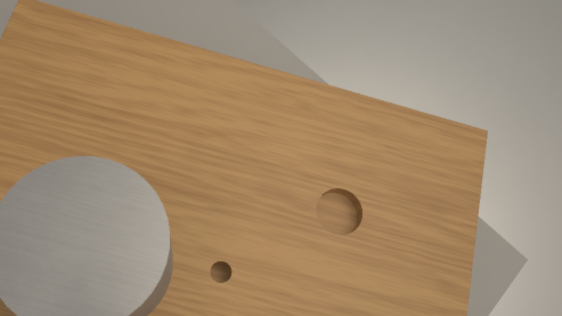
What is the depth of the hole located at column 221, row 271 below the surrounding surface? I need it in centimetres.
1.0 cm
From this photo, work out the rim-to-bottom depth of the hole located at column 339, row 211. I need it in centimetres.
0.7 cm
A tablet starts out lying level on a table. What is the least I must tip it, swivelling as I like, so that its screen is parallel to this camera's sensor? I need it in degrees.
21°
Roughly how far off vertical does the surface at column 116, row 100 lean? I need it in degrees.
90°
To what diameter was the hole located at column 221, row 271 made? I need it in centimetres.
0.8 cm
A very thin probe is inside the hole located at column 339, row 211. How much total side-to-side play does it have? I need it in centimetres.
1.9 cm
